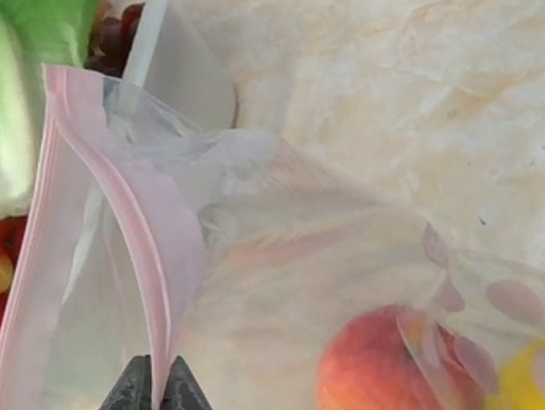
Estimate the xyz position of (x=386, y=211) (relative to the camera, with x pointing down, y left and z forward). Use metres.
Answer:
(0.005, -0.070, 0.450)

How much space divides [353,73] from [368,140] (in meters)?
0.065

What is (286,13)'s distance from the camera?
0.606 metres

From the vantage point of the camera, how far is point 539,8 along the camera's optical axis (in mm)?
486

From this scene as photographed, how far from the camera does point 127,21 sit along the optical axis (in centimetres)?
47.3

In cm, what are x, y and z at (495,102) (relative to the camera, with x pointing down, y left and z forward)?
(-6.4, -14.0, 46.8)

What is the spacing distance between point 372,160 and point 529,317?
171 millimetres

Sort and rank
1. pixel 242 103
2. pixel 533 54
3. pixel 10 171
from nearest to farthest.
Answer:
pixel 10 171 → pixel 533 54 → pixel 242 103

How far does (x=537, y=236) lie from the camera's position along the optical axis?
0.413 metres

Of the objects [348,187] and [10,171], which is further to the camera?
[348,187]

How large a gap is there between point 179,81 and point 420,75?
169 mm

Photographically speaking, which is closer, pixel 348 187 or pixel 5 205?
pixel 5 205

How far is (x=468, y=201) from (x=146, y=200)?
32.2cm

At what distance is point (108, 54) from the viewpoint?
471mm

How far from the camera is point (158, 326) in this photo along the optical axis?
0.443 ft

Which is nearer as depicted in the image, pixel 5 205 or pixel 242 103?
pixel 5 205

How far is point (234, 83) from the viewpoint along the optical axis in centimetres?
59.8

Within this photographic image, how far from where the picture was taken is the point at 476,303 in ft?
1.234

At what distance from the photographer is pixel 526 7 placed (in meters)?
0.492

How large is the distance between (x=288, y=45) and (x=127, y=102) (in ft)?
1.359

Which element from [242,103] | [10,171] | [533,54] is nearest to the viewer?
[10,171]

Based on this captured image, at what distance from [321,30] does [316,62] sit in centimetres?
3.2

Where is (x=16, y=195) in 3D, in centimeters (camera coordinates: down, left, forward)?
(-0.6, 14.0, 36.1)
